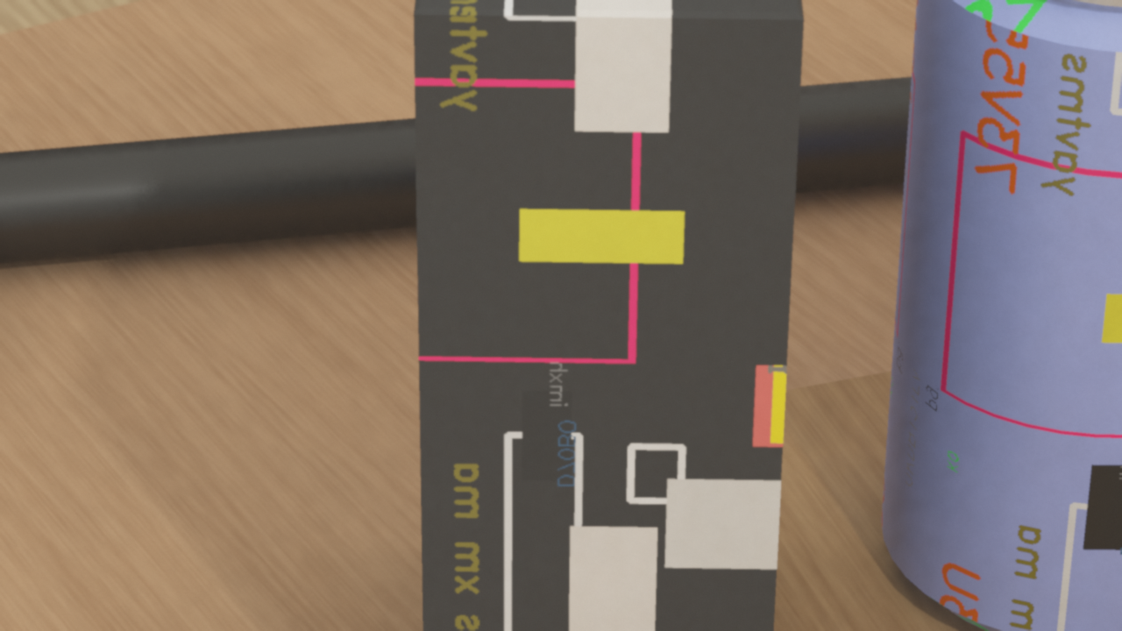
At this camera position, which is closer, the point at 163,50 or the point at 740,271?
the point at 740,271

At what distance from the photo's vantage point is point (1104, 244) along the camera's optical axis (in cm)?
60.3

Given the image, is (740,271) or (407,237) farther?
(407,237)

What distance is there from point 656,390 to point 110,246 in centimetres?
24.0

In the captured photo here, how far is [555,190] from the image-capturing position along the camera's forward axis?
0.542 metres

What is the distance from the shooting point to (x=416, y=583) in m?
0.673

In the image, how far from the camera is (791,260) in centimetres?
54.8

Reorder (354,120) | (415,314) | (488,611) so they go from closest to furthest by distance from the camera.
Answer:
(488,611) < (415,314) < (354,120)

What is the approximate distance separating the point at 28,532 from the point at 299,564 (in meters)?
0.055

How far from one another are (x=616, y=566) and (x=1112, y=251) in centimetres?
10.5

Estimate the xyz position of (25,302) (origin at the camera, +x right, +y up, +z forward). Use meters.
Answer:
(-0.118, 0.003, 0.762)

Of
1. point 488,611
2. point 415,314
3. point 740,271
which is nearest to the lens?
point 740,271

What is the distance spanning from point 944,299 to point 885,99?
0.174m

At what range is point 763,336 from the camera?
555mm

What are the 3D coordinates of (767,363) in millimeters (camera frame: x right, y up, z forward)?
(33, -8, 558)

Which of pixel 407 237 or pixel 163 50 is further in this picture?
pixel 163 50

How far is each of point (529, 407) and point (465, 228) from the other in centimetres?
3.5

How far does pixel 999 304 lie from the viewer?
617 mm

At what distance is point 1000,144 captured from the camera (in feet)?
1.976

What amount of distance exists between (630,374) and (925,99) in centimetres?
9.3

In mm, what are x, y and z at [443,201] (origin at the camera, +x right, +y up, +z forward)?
(-18, 18, 543)

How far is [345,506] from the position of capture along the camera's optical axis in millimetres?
695

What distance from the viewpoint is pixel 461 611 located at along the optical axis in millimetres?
584
